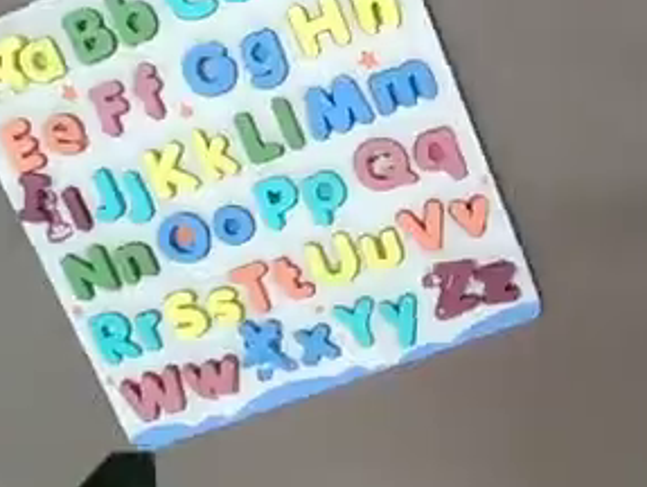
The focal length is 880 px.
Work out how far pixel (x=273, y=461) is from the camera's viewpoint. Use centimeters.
~62.9 centimeters.
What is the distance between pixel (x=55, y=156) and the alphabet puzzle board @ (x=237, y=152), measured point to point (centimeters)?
~12.1 centimeters.
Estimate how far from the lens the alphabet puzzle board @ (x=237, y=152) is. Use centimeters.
~56.6 centimeters.
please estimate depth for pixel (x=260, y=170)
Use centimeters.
~56.7 centimeters.
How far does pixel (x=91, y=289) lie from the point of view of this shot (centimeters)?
~61.7 centimeters.
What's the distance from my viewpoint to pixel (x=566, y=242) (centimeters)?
~54.2 centimeters.
